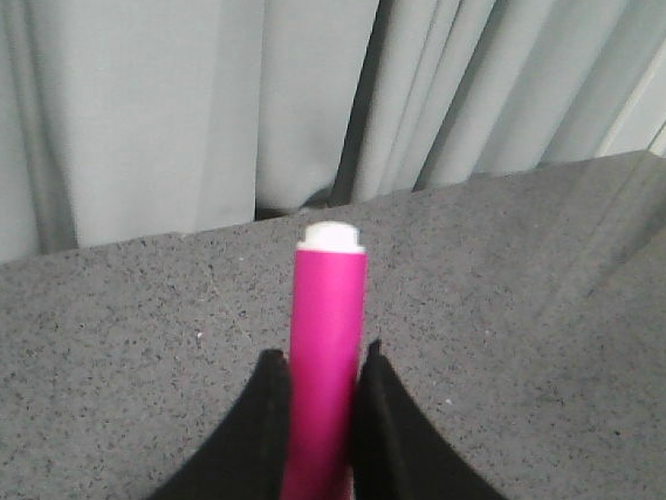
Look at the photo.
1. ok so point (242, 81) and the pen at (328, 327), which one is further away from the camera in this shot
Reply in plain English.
Of the pair point (242, 81) and the pen at (328, 327), the one farther out is point (242, 81).
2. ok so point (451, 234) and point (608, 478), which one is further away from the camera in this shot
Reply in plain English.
Of the pair point (451, 234) and point (608, 478), the one farther out is point (451, 234).
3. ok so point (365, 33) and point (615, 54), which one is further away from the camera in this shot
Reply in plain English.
Of the pair point (365, 33) and point (615, 54), the one farther out is point (615, 54).
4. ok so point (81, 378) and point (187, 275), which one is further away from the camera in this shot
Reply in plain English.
Of the pair point (81, 378) and point (187, 275), the one farther out is point (187, 275).
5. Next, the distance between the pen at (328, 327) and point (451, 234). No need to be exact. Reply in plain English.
A straight line from the pen at (328, 327) to point (451, 234) would be 0.39 m long.
